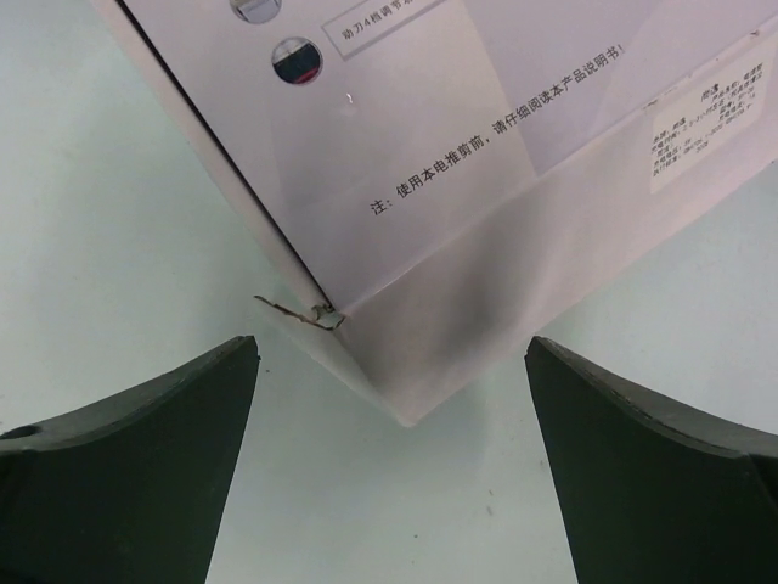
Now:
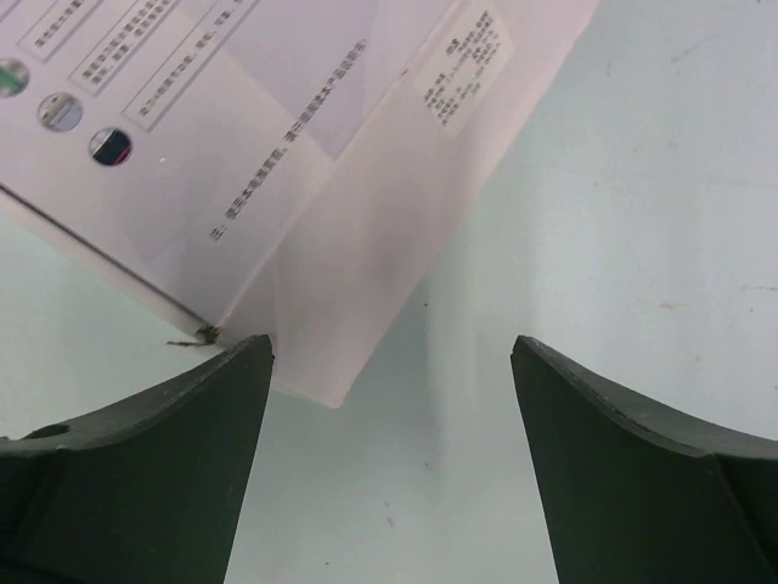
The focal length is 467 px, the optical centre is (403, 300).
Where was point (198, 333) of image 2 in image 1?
moved
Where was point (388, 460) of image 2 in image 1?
[493, 447]
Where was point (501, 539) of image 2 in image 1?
hidden
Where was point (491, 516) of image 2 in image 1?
hidden
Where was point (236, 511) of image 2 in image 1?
on the gripper
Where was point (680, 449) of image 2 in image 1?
on the gripper
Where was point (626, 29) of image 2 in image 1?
out of view
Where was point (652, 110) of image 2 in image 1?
out of view
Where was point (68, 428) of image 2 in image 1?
on the gripper
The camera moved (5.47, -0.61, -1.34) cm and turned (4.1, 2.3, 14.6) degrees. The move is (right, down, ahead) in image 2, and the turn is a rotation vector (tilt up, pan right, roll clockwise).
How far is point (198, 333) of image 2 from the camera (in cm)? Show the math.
Match in image 1: it moved, so can't triangulate
Depth by eye ≈ 15.1 cm
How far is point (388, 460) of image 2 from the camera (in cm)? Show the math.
Match in image 1: (493, 447)
Lens distortion: small
With the camera's turn undone = (493, 447) rotated by (-4.1, -2.3, -14.6) degrees = (515, 457)
Parallax in x = 515 − 388 = 127 px
Pixels from centre = 515 − 403 = 112 px
Depth = (focal length × move right − pixels from centre × move ahead) / parallax = (467 × 5.47 − 112 × (-1.34)) / 127 = (2554.49 − (-150.08)) / 127 = 2704.57 / 127 = 21.3 cm
